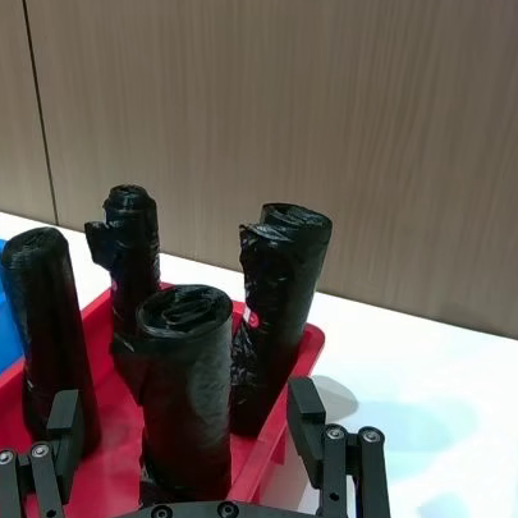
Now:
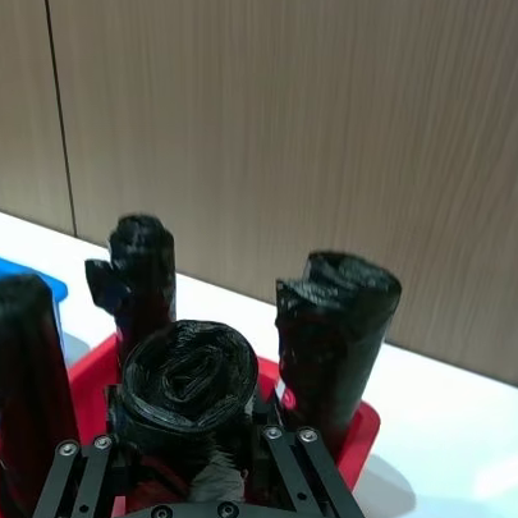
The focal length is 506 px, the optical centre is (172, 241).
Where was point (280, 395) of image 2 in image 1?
[247, 319]
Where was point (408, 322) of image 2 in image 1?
[350, 276]
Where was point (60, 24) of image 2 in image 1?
[39, 32]
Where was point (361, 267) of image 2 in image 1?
[303, 213]
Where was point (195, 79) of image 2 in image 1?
[162, 78]
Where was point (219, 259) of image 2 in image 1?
[189, 234]
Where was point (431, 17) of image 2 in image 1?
[352, 22]
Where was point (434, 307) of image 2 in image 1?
[370, 261]
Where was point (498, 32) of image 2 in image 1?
[402, 33]
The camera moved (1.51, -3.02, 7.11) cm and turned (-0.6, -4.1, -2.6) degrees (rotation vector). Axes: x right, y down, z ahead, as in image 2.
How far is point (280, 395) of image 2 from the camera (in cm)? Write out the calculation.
Same point in image 1: (247, 319)
Lens distortion: small
With the camera's turn undone = (247, 319) rotated by (0.6, 4.1, 2.6) degrees = (281, 319)
Disparity in y = 319 - 395 = -76 px
Pixels from centre = 319 - 241 = 78 px
Depth = (focal length · move down - pixels from centre · move ahead) / disparity = (506 · (-3.02) - 78 · 7.11) / (-76) = (-1528.12 - 554.58) / (-76) = -2082.7 / (-76) = 27.4 cm
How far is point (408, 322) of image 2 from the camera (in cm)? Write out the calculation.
Same point in image 1: (350, 276)
Lens distortion: small
With the camera's turn undone = (350, 276) rotated by (0.6, 4.1, 2.6) degrees = (390, 281)
Disparity in y = 281 - 322 = -41 px
Pixels from centre = 281 - 241 = 40 px
Depth = (focal length · move down - pixels from centre · move ahead) / disparity = (506 · (-3.02) - 40 · 7.11) / (-41) = (-1528.12 - 284.4) / (-41) = -1812.52 / (-41) = 44.2 cm
